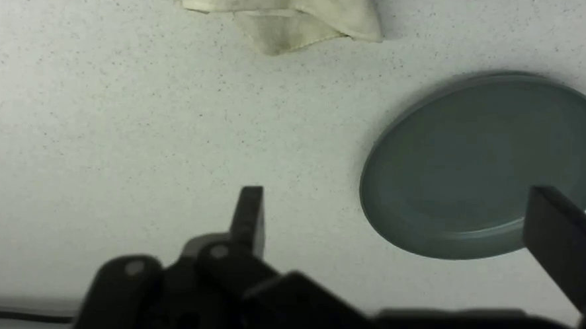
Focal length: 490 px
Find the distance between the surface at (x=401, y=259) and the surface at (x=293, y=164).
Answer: about 22.7 cm
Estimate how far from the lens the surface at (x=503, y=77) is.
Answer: about 44.7 cm
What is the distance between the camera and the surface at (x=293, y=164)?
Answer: about 53.7 cm
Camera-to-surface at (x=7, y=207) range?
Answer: about 58.5 cm
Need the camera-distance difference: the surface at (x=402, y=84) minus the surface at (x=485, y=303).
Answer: about -26.1 cm
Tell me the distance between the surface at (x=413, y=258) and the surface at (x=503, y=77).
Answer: about 29.4 cm
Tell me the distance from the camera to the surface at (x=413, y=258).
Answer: about 65.3 cm
